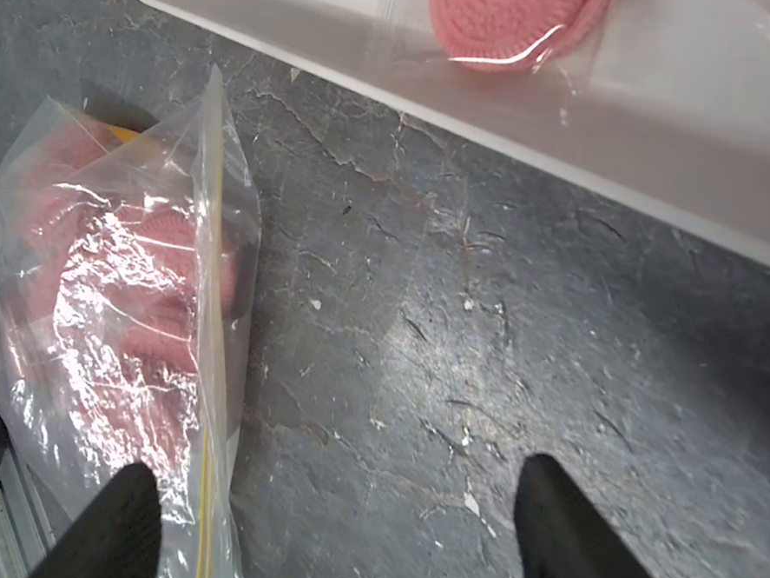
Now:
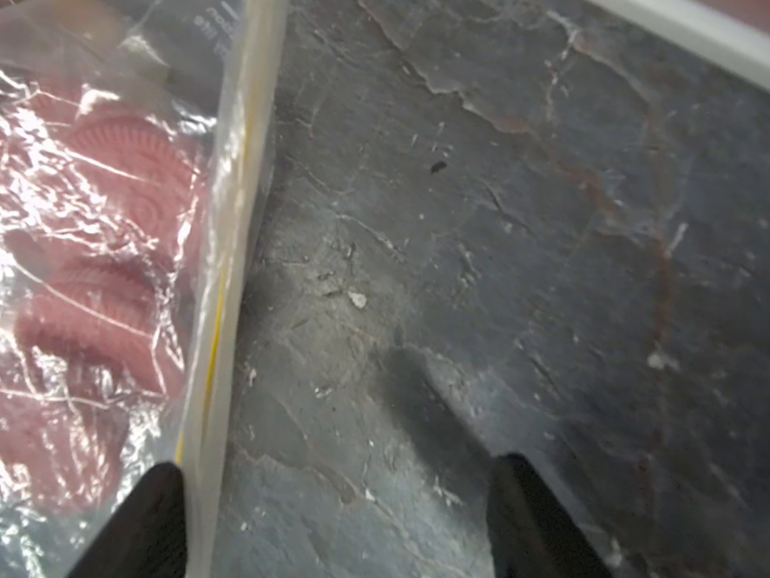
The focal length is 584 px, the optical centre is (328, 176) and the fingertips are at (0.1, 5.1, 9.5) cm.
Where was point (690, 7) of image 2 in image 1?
[421, 109]
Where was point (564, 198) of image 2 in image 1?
[411, 214]
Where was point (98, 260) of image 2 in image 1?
[155, 295]
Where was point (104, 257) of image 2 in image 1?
[158, 293]
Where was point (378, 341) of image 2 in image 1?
[330, 329]
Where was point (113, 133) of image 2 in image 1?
[161, 221]
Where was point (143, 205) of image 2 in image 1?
[175, 259]
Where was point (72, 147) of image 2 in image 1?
[138, 233]
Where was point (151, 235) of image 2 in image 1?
[181, 276]
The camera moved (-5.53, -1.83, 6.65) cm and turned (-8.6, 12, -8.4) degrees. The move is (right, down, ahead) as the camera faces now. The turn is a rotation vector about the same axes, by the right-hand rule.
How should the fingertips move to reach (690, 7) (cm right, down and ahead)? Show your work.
Match in image 1: (421, 109)
Lens distortion: small
Without the rotation = (421, 109) rotated by (8.6, -12, 8.4) degrees = (314, 25)
Disparity in x = 314 - 690 = -376 px
Pixels from centre = 314 - 328 = -14 px
Depth = (focal length × move right - pixels from centre × move ahead) / disparity = (584 × (-5.53) - (-14) × 6.65) / (-376) = (-3229.52 - (-93.1)) / (-376) = -3136.42 / (-376) = 8.3 cm
Right of the camera ≈ 5.2 cm
Down from the camera ≈ -2.2 cm
Offset = (right, down, depth) - fingertips = (5.2, -2.2, 8.3) - (0.1, 5.1, 9.5) = (5.1, -7.3, -1.2) cm
If I closed now, would that point be between the fingertips? no
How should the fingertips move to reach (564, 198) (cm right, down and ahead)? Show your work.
Match in image 1: (411, 214)
Lens distortion: small
Without the rotation = (411, 214) rotated by (8.6, -12, 8.4) degrees = (288, 129)
Disparity in x = 288 - 564 = -276 px
Pixels from centre = 288 - 328 = -40 px
Depth = (focal length × move right - pixels from centre × move ahead) / disparity = (584 × (-5.53) - (-40) × 6.65) / (-276) = (-3229.52 - (-266)) / (-276) = -2963.52 / (-276) = 10.7 cm
Right of the camera = (x - centre x) × depth / focal length = (564 - 328) × 10.7 / 584 = 4.3 cm
Down from the camera = (y - centre y) × depth / focal length = (198 - 176) × 10.7 / 584 = 0.4 cm
Offset = (right, down, depth) - fingertips = (4.3, 0.4, 10.7) - (0.1, 5.1, 9.5) = (4.2, -4.7, 1.2) cm
If I closed now, would that point be between the fingertips? no
